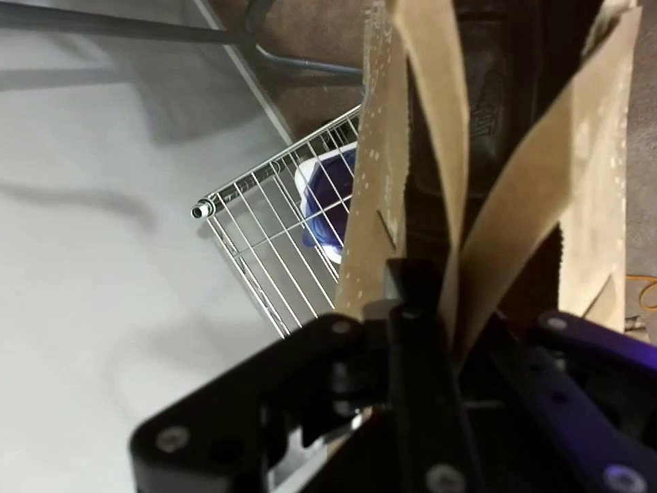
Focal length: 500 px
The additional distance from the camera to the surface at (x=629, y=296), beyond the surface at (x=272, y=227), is 43 cm.
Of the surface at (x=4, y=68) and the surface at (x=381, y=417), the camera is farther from the surface at (x=4, y=68).
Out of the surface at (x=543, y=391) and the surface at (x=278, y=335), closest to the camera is the surface at (x=543, y=391).
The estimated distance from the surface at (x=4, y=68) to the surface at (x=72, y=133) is 12 cm.
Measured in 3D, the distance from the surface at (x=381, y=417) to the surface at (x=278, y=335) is 91 cm.
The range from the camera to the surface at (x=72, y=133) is 76 cm.
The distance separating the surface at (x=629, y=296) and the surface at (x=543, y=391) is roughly 181 cm.
